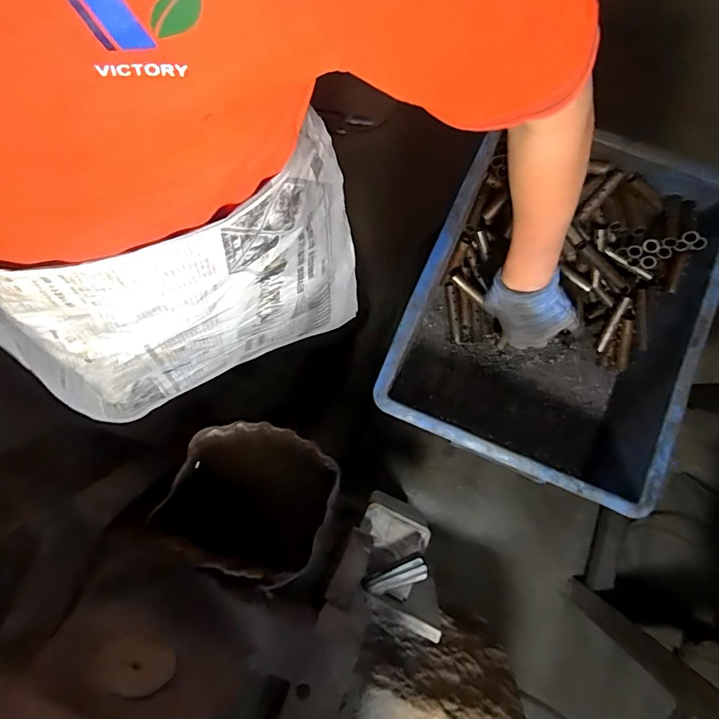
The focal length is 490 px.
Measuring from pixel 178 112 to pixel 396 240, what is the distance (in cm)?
100.5

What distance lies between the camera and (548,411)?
0.64m

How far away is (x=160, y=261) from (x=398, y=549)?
1.433 feet

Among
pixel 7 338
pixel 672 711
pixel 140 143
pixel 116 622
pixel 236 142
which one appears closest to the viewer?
pixel 140 143

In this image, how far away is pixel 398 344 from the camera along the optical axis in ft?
1.74

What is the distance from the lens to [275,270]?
0.42 metres

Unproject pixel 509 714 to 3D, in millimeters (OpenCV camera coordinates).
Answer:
(183, 419, 644)

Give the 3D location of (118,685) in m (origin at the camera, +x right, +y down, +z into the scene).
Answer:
(-0.193, 0.255, 0.434)

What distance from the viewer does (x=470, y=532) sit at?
1224mm

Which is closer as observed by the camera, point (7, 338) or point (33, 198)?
point (33, 198)

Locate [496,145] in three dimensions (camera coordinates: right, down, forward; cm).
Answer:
(16.6, -26.1, 55.1)

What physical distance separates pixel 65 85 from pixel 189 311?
21.7 cm

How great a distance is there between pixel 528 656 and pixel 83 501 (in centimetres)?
107.0

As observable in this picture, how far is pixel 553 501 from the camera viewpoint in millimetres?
1191

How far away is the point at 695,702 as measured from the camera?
0.74m

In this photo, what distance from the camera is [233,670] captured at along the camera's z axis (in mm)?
475

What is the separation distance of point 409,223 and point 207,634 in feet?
3.07

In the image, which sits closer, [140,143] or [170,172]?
[140,143]

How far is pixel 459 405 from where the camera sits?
64.3 cm

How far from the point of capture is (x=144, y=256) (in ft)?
0.98

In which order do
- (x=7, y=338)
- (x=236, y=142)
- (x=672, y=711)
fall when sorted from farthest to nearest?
(x=672, y=711) → (x=7, y=338) → (x=236, y=142)

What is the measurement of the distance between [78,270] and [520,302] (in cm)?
40.7

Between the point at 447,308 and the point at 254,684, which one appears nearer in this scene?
the point at 254,684
